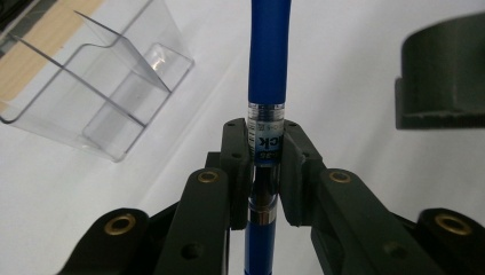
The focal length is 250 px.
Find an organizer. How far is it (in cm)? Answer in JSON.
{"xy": [92, 75], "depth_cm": 16.1}
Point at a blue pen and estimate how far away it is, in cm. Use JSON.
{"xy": [268, 60], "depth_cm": 8.8}
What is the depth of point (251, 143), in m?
0.099
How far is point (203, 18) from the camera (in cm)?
27.4
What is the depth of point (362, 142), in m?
0.208
